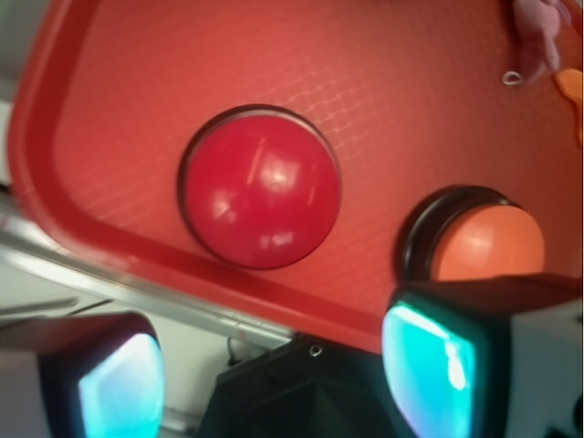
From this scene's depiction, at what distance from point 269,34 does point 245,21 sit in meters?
0.014

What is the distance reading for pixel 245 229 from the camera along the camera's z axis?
13.3 centimetres

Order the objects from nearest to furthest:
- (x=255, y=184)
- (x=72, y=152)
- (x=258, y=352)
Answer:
(x=255, y=184)
(x=72, y=152)
(x=258, y=352)

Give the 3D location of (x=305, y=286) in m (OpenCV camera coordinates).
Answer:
(0.017, 0.038, 0.181)

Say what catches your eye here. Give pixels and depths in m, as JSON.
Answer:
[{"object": "red button", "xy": [260, 186], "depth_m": 0.130}]

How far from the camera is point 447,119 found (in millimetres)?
173

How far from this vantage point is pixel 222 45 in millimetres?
150

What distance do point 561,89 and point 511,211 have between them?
0.115 meters

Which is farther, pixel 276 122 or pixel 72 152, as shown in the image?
pixel 72 152

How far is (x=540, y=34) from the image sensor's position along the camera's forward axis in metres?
0.153

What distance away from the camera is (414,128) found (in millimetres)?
172

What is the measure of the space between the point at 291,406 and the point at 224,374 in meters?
0.042

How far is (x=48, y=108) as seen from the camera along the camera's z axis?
0.137 metres

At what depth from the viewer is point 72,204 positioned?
15.3cm

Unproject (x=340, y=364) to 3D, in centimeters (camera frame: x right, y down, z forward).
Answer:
(3.8, 8.4, 17.7)

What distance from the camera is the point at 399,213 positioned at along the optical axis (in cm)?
18.0

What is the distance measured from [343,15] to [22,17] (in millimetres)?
172

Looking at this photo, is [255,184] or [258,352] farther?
[258,352]
